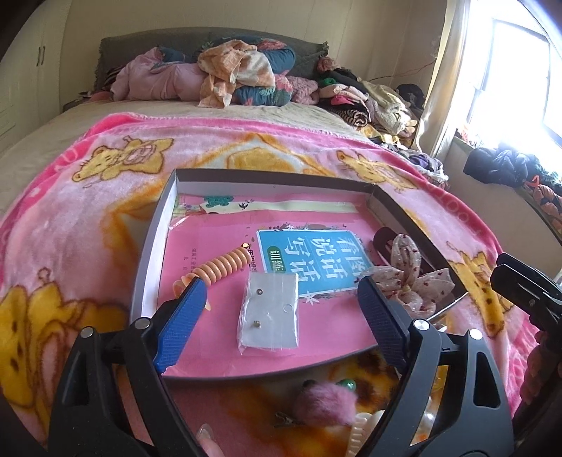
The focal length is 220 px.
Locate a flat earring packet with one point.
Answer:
(270,316)

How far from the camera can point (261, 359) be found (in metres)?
0.129

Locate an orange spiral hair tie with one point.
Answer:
(221, 269)

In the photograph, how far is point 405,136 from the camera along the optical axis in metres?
1.478

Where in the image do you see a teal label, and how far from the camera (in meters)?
[312,259], 0.212 meters

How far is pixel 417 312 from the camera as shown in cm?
14.2

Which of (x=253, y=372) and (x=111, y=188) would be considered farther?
(x=111, y=188)

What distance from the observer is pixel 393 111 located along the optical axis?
1.366 meters

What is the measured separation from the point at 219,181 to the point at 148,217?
98mm

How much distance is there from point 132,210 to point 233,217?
0.126 metres

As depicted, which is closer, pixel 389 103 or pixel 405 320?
pixel 405 320

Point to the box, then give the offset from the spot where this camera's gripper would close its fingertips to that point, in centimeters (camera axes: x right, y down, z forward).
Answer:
(155, 228), offset (-10.6, -3.1, 3.2)

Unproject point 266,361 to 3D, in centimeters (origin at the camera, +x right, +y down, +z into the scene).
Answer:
(-1.0, 9.5, 12.8)

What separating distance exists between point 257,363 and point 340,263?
13.2 cm

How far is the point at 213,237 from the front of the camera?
211 millimetres

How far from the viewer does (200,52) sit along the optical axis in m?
1.076

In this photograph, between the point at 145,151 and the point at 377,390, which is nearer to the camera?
the point at 377,390

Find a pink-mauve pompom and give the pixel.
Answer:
[325,401]

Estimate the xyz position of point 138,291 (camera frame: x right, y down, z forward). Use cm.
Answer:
(-9.1, 4.3, 11.1)

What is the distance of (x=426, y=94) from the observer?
4.586 feet

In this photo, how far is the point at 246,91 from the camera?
93.3 centimetres

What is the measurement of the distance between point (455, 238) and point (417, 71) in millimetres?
2144
